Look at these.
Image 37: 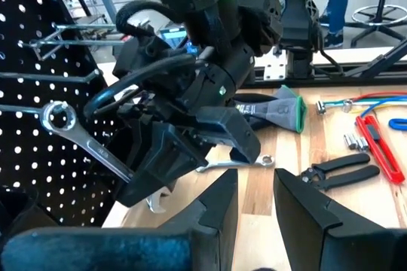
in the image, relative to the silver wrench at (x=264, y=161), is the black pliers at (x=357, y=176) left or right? right
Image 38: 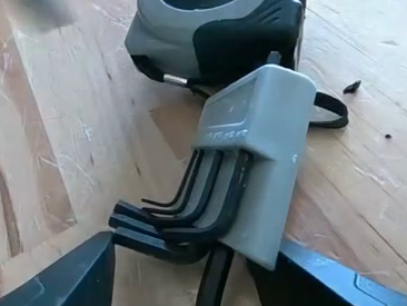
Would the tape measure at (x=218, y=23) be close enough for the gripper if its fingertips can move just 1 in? no
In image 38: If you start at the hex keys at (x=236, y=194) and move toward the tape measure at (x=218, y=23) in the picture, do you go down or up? up
